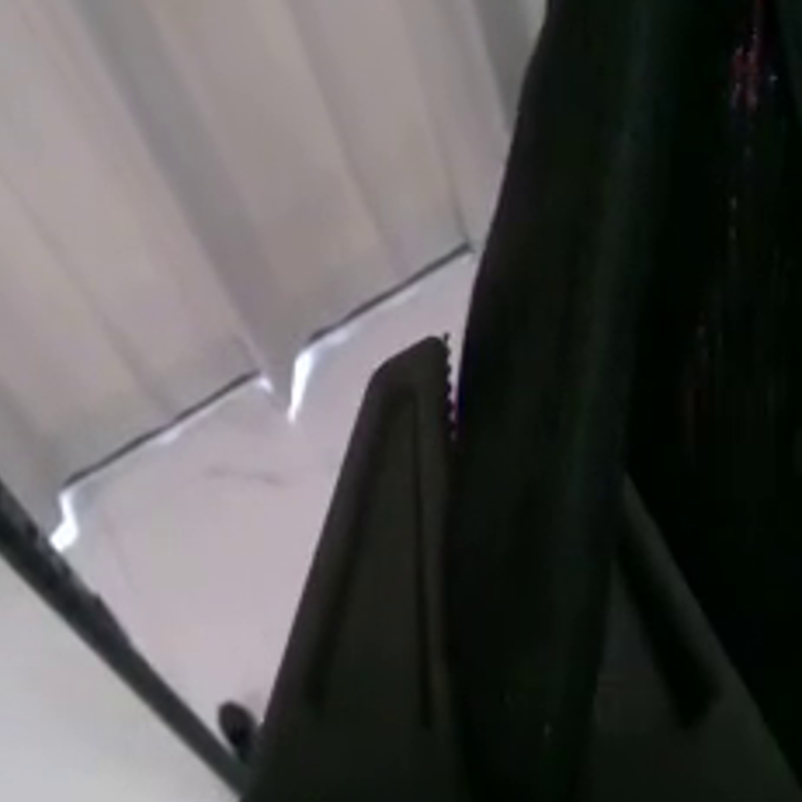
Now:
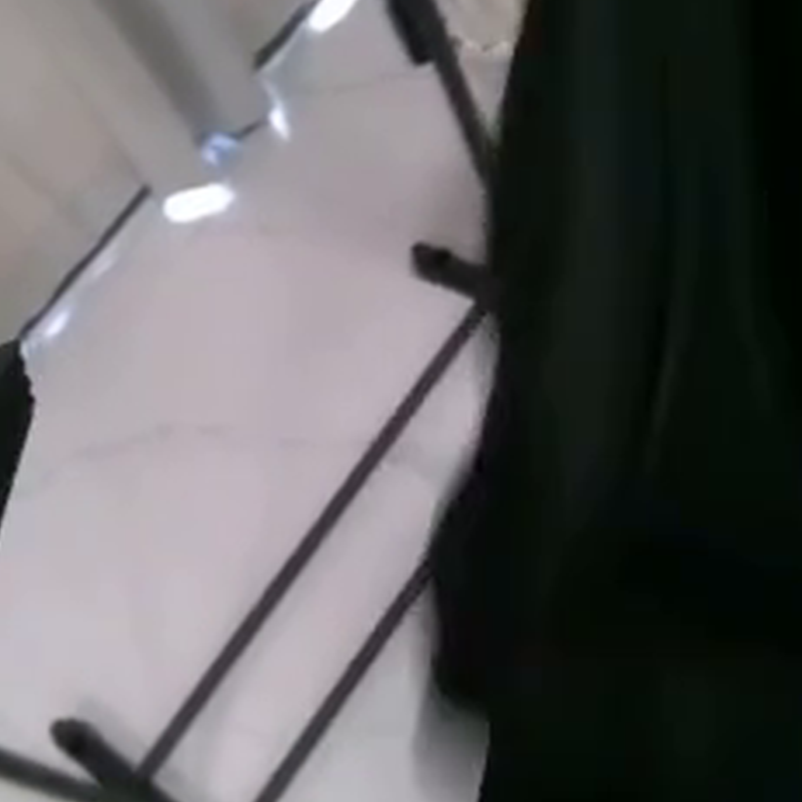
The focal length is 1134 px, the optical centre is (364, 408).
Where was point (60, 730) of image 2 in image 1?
[229, 713]
